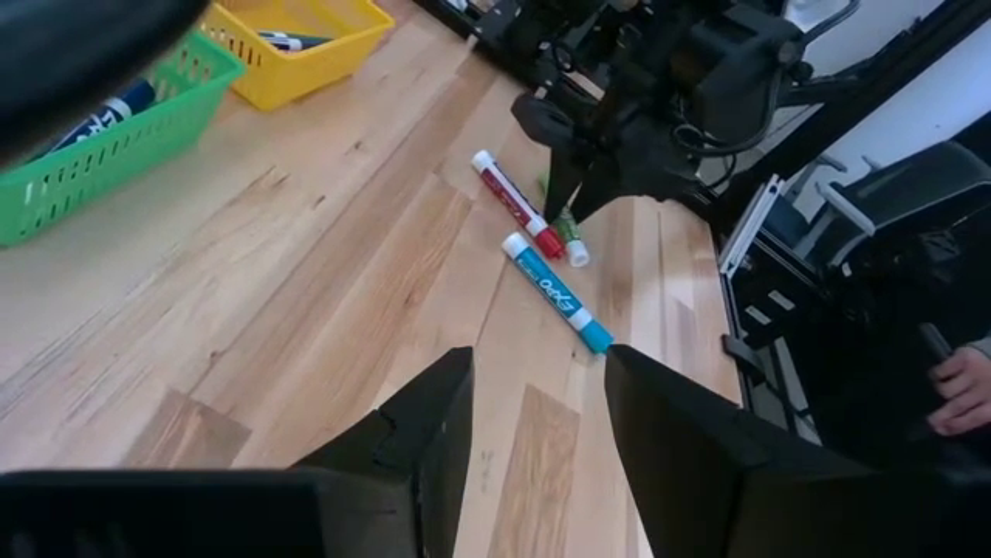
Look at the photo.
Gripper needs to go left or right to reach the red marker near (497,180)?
Left, that's it.

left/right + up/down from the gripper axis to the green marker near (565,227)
Move the gripper 51 mm right and 55 mm down.

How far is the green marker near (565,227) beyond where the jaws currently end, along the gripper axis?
Estimated 363 mm.

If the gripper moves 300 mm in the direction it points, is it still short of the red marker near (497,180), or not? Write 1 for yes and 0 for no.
1

